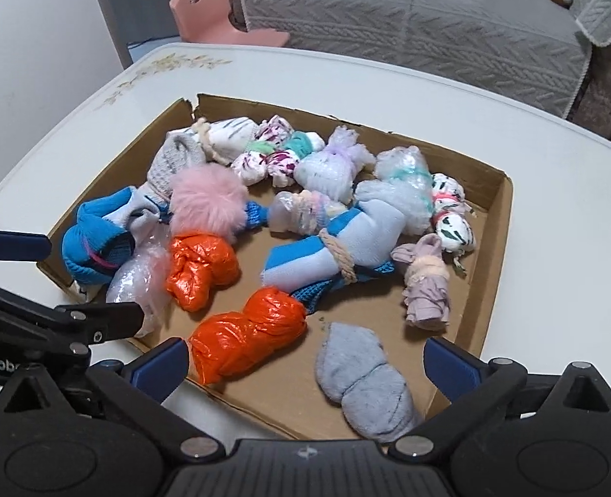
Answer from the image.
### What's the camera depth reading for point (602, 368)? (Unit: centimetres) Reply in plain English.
By my estimate, point (602, 368) is 19.1 cm from the camera.

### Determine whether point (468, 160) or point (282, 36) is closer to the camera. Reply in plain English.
Comparing how far point (468, 160) and point (282, 36) are from the camera, the nearer is point (468, 160).

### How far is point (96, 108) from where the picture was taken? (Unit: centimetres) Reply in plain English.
The depth of point (96, 108) is 46.5 cm.

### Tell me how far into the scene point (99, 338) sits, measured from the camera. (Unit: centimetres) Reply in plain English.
From the viewpoint of this photo, point (99, 338) is 13.3 cm away.

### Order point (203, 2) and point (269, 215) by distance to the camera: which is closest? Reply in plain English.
Depth-wise, of point (203, 2) and point (269, 215), the nearer is point (269, 215).

